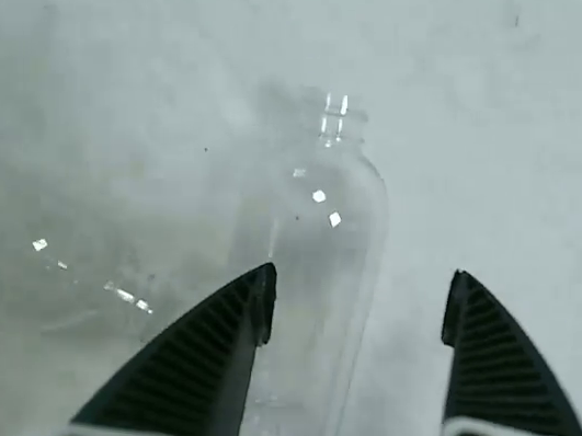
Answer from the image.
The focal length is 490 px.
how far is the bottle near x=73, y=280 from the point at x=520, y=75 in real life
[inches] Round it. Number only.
6
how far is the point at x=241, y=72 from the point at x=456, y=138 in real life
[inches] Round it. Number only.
3
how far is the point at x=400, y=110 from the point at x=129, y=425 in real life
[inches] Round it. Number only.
5
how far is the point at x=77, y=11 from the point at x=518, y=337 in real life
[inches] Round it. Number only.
6
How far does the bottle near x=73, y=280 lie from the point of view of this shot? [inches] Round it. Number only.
7
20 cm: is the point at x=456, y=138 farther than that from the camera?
No
